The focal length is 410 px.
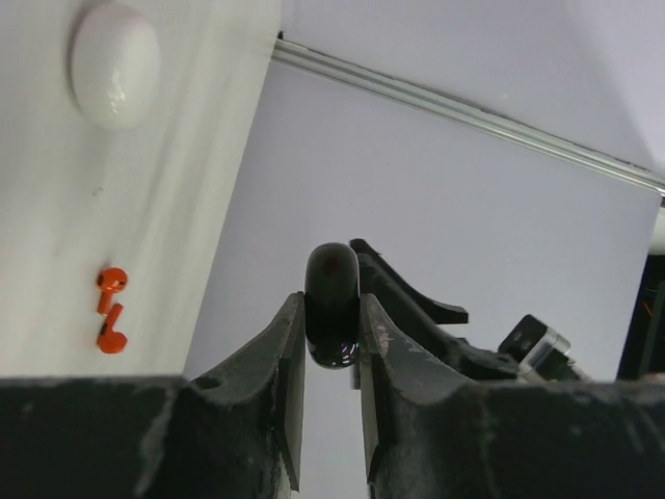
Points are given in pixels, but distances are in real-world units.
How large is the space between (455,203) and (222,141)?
52.0 cm

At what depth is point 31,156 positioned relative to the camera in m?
0.143

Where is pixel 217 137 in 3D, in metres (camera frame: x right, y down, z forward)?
(-0.136, -0.125, 0.455)

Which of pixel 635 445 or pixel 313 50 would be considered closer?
pixel 635 445

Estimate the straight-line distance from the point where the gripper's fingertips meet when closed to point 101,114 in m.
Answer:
0.119

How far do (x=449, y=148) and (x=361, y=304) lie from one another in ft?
2.523

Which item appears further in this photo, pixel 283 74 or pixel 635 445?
pixel 283 74

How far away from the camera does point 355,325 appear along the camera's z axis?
0.143 m

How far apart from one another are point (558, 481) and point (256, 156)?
2.593 feet

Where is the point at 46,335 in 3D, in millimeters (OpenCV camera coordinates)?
(-137, 41, 188)

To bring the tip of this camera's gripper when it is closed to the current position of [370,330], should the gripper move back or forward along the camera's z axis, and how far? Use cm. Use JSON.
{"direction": "back", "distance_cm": 3.9}

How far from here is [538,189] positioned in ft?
2.857

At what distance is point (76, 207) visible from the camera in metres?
0.184

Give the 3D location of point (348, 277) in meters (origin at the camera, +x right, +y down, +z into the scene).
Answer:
(0.003, 0.010, 0.141)

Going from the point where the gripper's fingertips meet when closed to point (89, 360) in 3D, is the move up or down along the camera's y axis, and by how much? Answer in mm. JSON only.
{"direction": "down", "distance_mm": 51}

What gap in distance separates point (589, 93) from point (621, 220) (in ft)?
1.212

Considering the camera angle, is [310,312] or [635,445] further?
[310,312]

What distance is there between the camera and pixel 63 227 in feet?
0.582

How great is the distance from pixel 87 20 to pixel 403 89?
731mm

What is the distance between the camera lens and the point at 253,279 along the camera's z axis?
773mm

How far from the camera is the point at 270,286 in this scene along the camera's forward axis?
2.555 ft

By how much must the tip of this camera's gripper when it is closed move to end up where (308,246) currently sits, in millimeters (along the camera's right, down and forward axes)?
(-58, -23, 641)

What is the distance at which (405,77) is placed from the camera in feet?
2.601

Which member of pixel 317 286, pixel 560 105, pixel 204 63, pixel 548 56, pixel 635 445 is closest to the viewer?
pixel 635 445

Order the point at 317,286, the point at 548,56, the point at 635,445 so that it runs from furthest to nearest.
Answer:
the point at 548,56 → the point at 317,286 → the point at 635,445

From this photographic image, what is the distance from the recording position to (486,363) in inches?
9.54

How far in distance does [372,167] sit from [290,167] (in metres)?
0.163
